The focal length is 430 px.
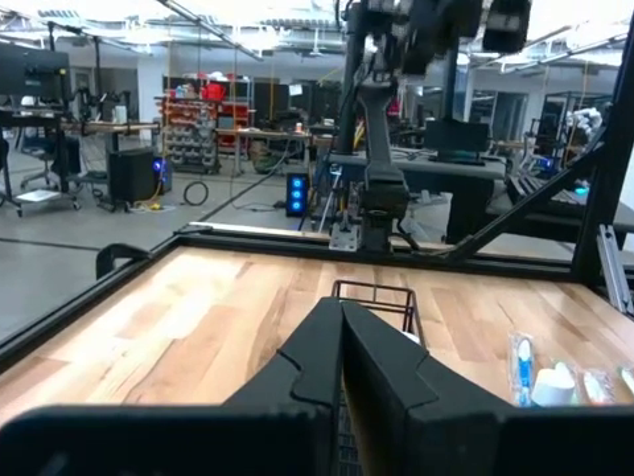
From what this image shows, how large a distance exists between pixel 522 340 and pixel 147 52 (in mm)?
4551

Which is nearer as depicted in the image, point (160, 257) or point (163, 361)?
point (163, 361)

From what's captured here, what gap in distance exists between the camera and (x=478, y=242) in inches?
29.91

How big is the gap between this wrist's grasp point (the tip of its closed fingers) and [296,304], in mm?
498

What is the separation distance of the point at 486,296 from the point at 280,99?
3.960 m

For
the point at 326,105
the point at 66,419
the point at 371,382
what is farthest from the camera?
the point at 326,105

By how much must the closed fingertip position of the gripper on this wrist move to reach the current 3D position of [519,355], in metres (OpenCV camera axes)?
(0.228, 0.115, 0.390)

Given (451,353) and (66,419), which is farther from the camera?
(451,353)

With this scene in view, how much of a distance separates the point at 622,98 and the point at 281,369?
80.8cm

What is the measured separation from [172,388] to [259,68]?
14.377 ft

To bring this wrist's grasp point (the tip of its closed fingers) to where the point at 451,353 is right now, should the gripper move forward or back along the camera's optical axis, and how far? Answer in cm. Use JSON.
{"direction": "forward", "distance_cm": 38.6}

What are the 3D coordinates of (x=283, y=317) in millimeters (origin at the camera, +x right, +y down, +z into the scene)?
(-45, 105, 561)

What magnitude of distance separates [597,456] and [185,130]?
4550mm

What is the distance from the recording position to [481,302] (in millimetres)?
640

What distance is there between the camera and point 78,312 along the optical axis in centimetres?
52.5

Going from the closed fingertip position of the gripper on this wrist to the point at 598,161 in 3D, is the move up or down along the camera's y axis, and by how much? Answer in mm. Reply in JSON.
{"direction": "up", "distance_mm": 143}

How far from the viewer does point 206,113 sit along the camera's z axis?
13.868 ft

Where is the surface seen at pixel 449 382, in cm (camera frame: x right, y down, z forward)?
(2.0, 2.2, 6.4)

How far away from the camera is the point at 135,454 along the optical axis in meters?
0.035

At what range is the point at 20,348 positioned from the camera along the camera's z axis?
43.7cm

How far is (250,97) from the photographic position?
424.4cm

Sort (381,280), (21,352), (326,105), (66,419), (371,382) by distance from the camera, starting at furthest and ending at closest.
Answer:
(326,105), (381,280), (21,352), (371,382), (66,419)

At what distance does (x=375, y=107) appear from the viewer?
78.1 centimetres

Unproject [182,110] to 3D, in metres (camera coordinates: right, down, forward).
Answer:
(-1.334, -1.262, 4.191)

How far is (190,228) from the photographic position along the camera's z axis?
835 millimetres

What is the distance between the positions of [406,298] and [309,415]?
2.030 feet

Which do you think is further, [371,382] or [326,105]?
[326,105]
